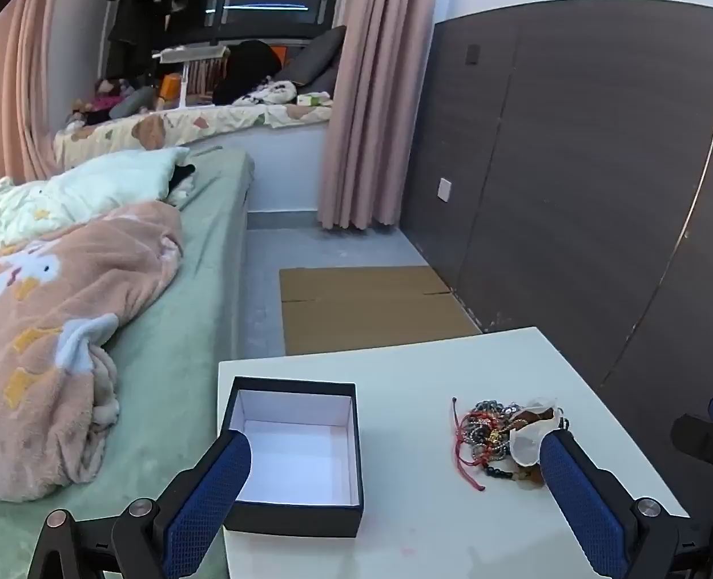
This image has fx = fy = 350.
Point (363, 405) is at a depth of 34.4 cm.
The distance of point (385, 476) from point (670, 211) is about 73.8 cm.
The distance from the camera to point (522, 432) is 27.8 cm.
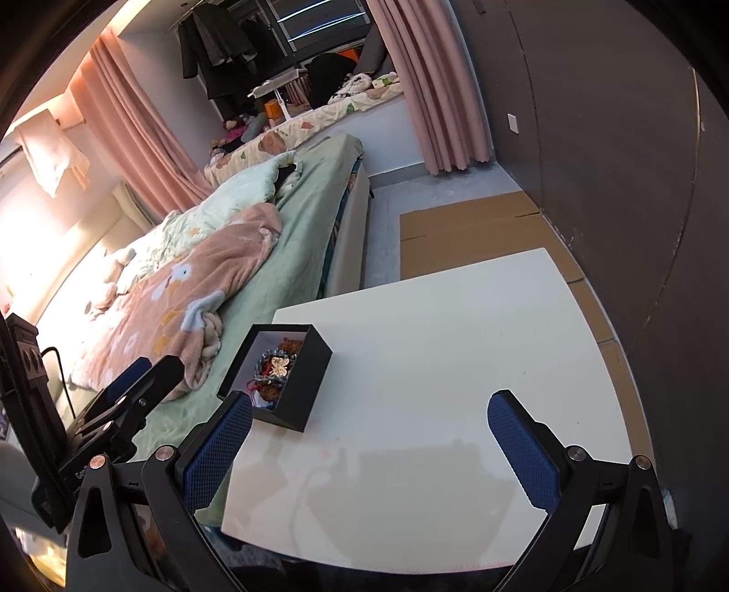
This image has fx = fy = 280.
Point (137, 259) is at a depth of 108.9 cm.
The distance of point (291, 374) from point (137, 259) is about 142.9 cm.
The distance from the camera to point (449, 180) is 150.1 cm.
